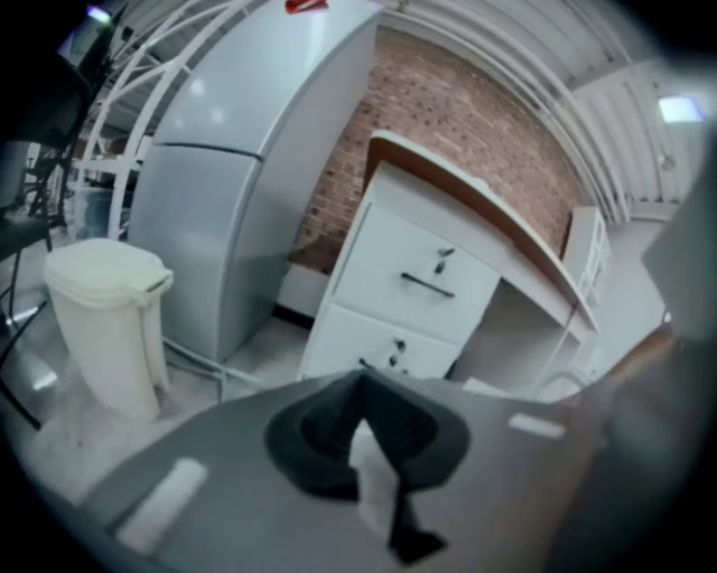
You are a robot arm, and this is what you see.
### Locate a grey cabinet and estimate the distance from the camera (centimeters). Answer in JSON.
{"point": [223, 189], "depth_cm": 30}

### need distance the spot at (290, 330) to the spot at (401, 318)
Measure in centimeters. Roughly is fine. Answer in JSON.
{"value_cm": 76}

### Guess how far the spot at (222, 231) is from the lens. Measure in centimeters. Roughly is fine. Answer in JSON.
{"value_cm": 32}

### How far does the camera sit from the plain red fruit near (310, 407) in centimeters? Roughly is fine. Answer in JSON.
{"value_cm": null}

